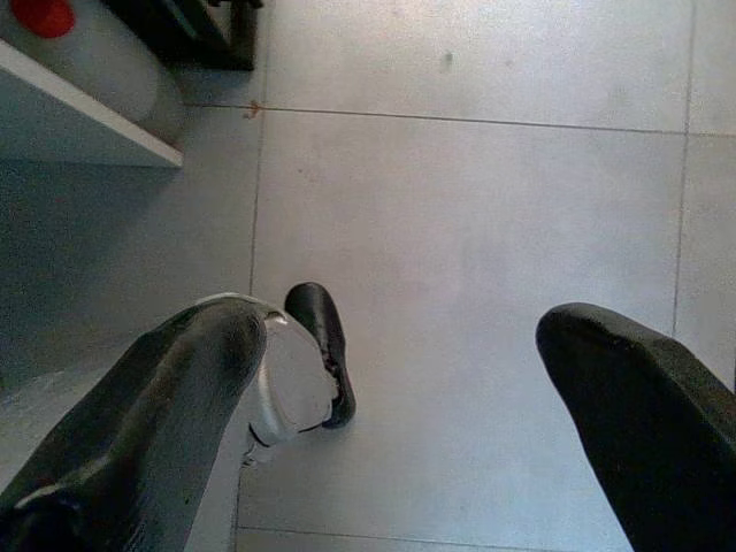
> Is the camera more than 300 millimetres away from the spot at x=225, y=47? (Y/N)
Y
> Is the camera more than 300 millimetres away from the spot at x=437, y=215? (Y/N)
Y
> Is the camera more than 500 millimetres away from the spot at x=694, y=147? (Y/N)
Y
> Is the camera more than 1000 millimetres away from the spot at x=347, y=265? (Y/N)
N
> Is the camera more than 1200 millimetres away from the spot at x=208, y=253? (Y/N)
N
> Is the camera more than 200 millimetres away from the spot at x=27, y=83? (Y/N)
Y
